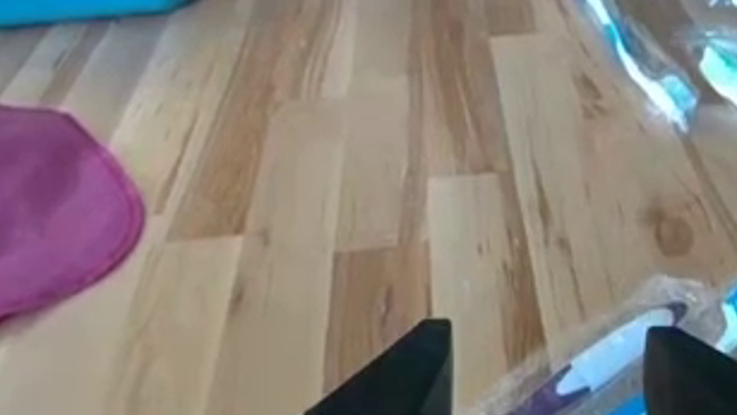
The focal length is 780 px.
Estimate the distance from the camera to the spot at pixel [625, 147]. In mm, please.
387 millimeters

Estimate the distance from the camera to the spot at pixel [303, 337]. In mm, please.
323 millimeters

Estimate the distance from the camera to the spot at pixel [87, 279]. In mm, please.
372 millimeters

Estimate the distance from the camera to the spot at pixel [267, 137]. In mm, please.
445 millimeters

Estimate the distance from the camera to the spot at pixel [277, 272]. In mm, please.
357 millimeters

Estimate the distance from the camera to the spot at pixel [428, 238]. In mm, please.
358 millimeters

